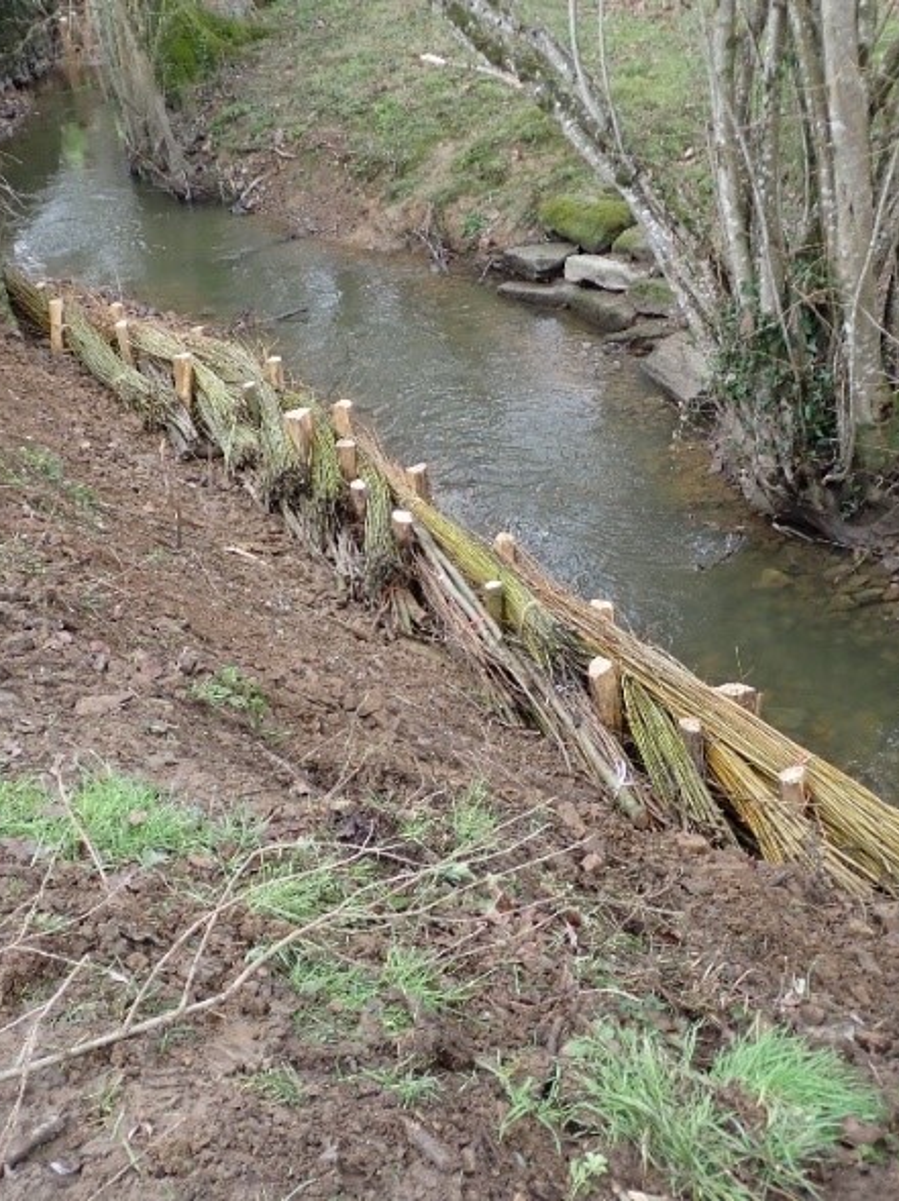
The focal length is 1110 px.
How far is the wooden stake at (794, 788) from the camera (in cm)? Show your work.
Edges: (795, 764), (798, 813)
Real size ≈ 17.6 cm
Apparent size = sqrt((798 - 795)^2 + (813 - 764)^2) = 49 px
Depth = focal length * real size / apparent size = 1110 * 17.6 / 49 = 398.7 cm
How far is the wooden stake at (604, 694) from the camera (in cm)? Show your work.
Edges: (599, 656), (611, 730)
Real size ≈ 30.7 cm
Apparent size = sqrt((611 - 599)^2 + (730 - 656)^2) = 75 px
Depth = focal length * real size / apparent size = 1110 * 30.7 / 75 = 454.4 cm
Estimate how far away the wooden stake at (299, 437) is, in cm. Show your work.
Edges: (296, 408), (306, 462)
Real size ≈ 33.0 cm
Apparent size = sqrt((306 - 296)^2 + (462 - 408)^2) = 55 px
Depth = focal length * real size / apparent size = 1110 * 33.0 / 55 = 666.0 cm
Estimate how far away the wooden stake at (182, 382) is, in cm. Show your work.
Edges: (185, 351), (185, 406)
Real size ≈ 36.9 cm
Apparent size = 406 - 351 = 55 px
Depth = focal length * real size / apparent size = 1110 * 36.9 / 55 = 744.7 cm
